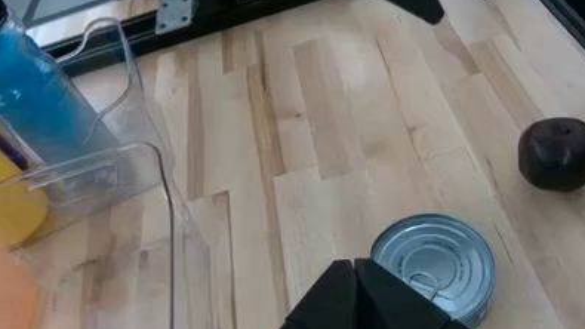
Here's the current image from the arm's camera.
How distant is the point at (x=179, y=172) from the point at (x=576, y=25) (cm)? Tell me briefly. Measured in 3D, the distance from the point at (x=576, y=25) to the point at (x=179, y=172) is 42.4 cm.
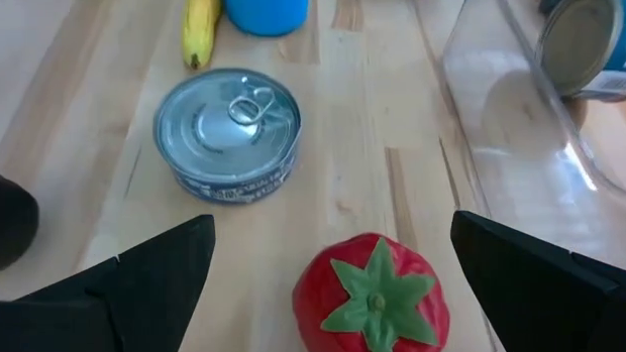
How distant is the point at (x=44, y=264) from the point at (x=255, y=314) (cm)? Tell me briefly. Measured in 3D, the distance from the point at (x=255, y=314) to the point at (x=44, y=264) is 11.6 cm.
